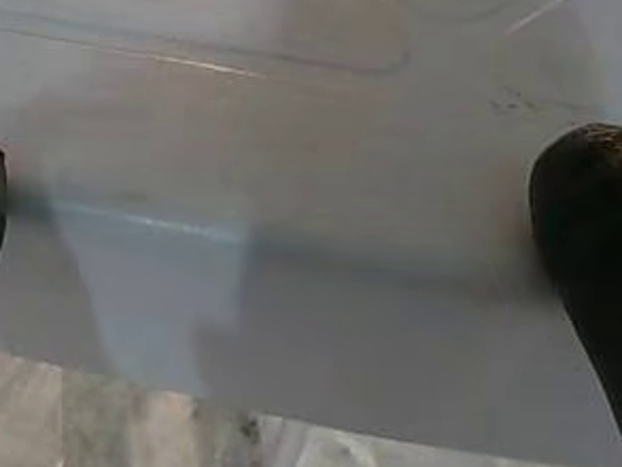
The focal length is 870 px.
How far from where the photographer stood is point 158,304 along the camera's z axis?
0.361 feet

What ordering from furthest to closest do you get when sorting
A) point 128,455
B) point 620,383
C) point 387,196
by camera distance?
point 128,455 > point 387,196 > point 620,383

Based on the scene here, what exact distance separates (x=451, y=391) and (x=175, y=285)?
1.46 inches

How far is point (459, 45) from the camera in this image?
138 millimetres

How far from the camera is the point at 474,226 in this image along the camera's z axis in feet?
0.353

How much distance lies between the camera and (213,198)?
0.344 ft

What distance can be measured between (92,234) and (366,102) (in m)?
0.043

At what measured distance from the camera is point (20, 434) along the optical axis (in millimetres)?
866

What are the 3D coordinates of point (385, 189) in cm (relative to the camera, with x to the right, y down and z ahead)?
(0.9, -0.6, 11.0)

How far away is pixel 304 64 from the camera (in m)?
0.126

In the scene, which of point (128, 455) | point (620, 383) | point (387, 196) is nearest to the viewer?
point (620, 383)

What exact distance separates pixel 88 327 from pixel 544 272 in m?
0.057

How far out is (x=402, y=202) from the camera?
109 mm

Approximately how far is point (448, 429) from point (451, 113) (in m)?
0.042

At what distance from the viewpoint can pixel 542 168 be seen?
0.337 feet

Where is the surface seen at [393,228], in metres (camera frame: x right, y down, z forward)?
(0.010, -0.001, 0.106)

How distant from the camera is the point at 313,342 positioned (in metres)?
0.111

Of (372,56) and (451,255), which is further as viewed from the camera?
(372,56)

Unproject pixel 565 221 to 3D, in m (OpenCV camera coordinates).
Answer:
(0.027, -0.001, 0.098)

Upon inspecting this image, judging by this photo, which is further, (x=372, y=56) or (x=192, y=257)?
(x=372, y=56)

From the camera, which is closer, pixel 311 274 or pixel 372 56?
pixel 311 274

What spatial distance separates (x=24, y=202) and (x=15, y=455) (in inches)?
32.38
